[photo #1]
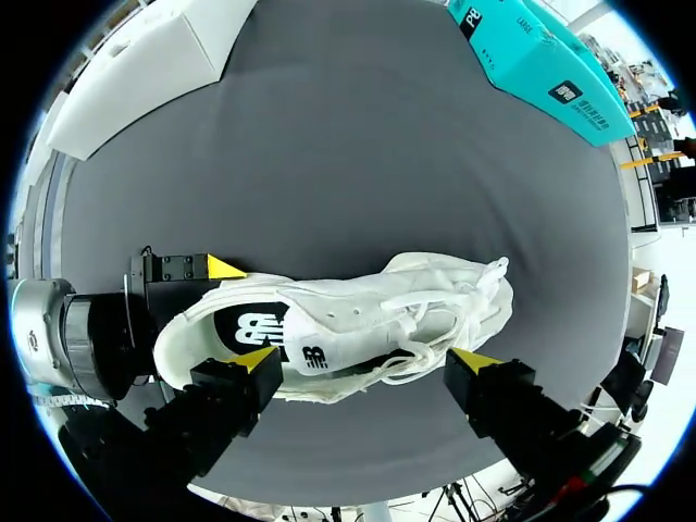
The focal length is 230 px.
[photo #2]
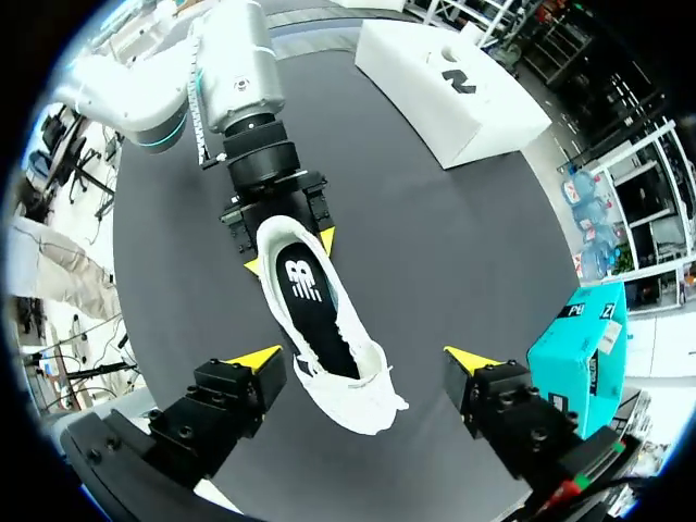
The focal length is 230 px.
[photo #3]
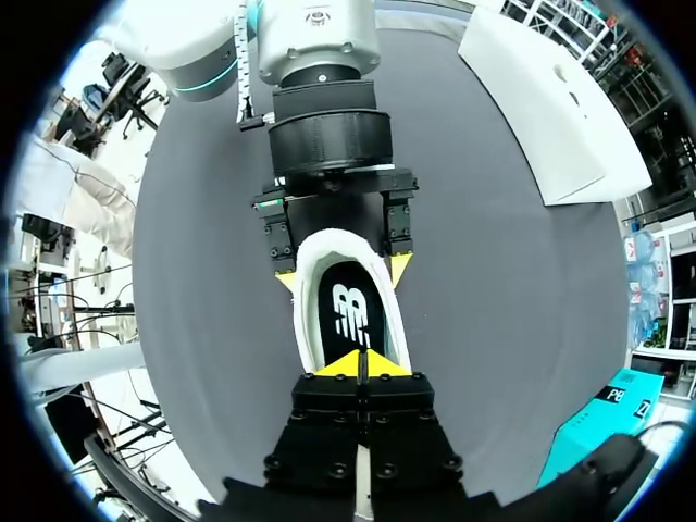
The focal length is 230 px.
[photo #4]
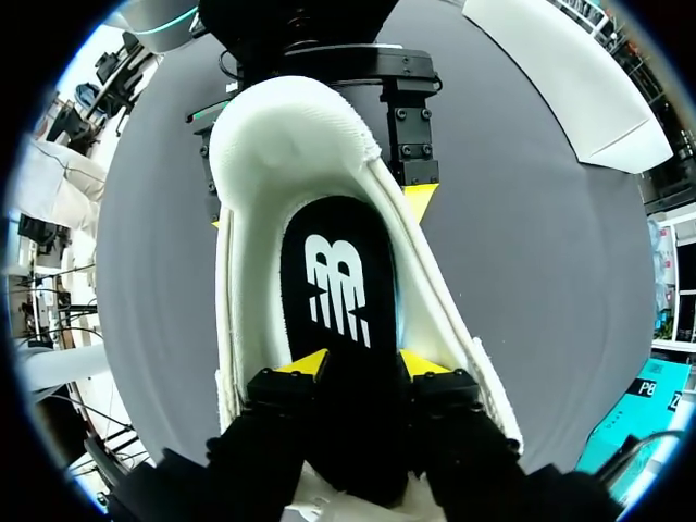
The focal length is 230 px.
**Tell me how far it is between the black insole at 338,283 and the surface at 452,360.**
around 2.4 in

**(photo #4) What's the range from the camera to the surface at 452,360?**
around 3.3 in

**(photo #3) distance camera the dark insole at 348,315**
around 7.8 in

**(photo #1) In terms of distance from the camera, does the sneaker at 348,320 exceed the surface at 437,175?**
no

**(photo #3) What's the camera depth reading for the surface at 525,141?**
around 9.7 in

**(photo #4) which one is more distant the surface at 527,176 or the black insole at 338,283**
the surface at 527,176

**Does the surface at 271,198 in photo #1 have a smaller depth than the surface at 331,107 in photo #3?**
no

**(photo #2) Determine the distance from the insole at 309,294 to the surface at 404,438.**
around 11.0 in

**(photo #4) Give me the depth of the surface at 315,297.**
around 4.2 in

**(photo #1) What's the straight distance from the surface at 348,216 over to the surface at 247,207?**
around 4.0 in

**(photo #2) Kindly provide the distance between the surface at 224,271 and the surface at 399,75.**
around 18.3 in

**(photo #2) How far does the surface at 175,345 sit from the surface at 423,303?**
around 15.9 in

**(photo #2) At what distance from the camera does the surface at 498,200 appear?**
around 15.5 in

